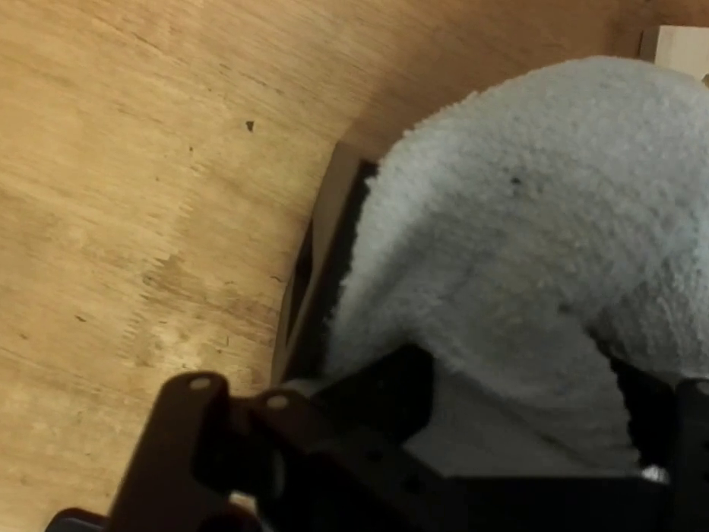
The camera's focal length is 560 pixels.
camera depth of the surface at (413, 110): 25.1 cm
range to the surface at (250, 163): 25.1 cm
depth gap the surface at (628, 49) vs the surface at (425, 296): 11.2 cm
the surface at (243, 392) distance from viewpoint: 27.8 cm
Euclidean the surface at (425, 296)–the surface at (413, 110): 13.6 cm
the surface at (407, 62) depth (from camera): 24.6 cm
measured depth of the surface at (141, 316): 26.4 cm
